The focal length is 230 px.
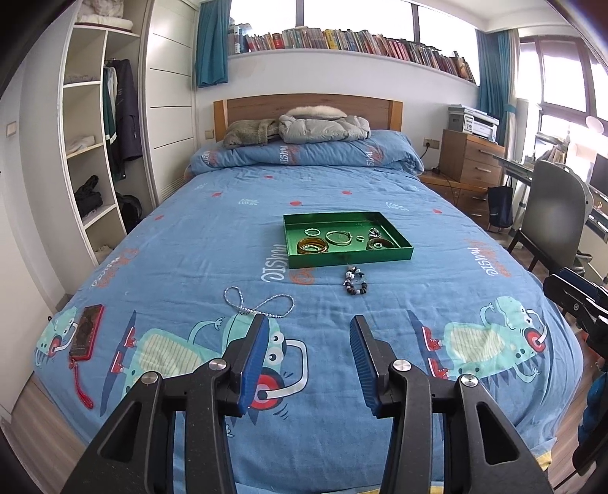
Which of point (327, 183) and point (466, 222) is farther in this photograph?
point (327, 183)

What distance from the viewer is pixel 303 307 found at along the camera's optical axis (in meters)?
0.419

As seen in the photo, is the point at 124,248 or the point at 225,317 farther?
the point at 124,248

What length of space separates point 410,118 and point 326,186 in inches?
53.37

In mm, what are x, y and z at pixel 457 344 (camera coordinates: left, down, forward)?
(-263, 152, 335)

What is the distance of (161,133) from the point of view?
48.10 inches

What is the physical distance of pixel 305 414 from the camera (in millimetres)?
262

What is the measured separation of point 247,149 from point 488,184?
199.1 cm

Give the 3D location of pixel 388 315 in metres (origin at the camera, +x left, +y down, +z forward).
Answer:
(-0.143, 0.101, 0.394)

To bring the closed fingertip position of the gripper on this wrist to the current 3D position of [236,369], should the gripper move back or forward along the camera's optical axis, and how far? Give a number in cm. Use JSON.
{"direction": "back", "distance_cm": 5.5}

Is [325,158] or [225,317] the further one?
[325,158]

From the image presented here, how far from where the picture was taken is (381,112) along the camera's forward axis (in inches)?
62.62

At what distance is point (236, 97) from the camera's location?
155.8cm

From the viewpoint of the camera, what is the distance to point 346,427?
0.245m

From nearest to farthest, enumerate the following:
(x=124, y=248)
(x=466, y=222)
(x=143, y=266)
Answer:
(x=143, y=266), (x=124, y=248), (x=466, y=222)

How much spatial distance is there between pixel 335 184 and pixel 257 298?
2.585 feet

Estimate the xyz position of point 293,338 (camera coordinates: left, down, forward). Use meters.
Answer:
(0.025, 0.130, 0.365)

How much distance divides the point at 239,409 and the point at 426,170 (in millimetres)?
2183

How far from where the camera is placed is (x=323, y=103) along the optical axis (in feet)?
5.165

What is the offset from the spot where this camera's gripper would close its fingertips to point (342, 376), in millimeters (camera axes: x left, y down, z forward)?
(-50, 137, 179)

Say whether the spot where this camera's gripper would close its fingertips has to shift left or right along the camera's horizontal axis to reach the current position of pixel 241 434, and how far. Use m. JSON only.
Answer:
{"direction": "left", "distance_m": 0.089}

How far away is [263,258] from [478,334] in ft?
1.611

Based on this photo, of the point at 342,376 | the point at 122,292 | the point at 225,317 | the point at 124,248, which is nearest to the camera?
the point at 342,376

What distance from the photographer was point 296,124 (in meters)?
1.303

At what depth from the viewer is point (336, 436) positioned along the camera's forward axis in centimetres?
23.5

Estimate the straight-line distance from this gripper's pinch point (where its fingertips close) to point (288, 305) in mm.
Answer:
298

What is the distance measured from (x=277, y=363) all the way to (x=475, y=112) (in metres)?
2.208
